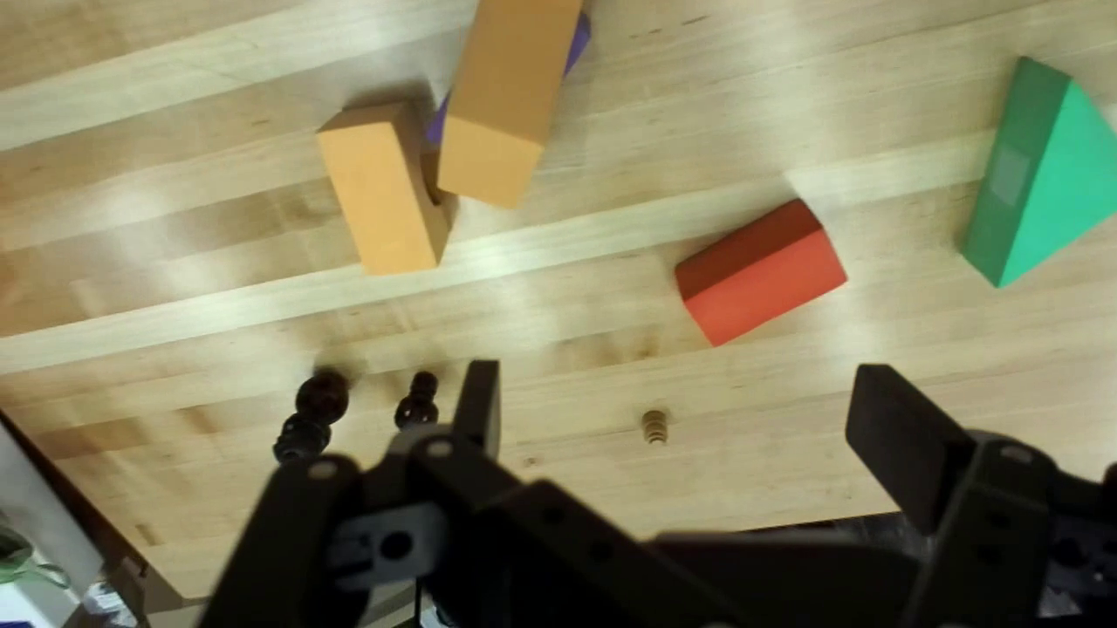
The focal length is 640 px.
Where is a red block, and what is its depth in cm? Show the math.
Position in the image: (762, 275)
Edges: (686, 308), (827, 237)
Span in the image = sqrt((827 - 686)^2 + (308 - 237)^2) = 158 px
Actual span: about 7.5 cm
Depth = focal length * actual span / span in the image = 640 * 7.5 / 158 = 30.4 cm
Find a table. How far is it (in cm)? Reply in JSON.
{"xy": [175, 244], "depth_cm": 36.4}
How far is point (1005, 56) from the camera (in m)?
0.293
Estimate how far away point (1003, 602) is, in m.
0.073
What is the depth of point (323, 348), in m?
0.404
